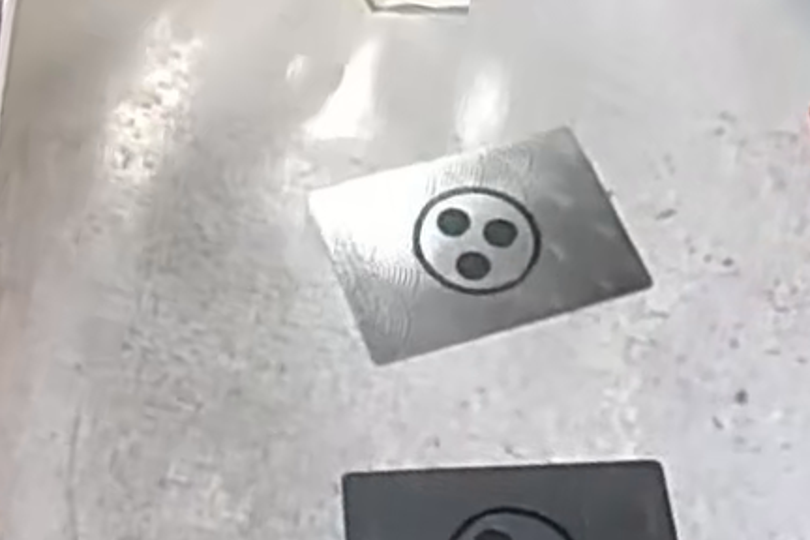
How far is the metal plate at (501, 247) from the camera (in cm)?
38.3
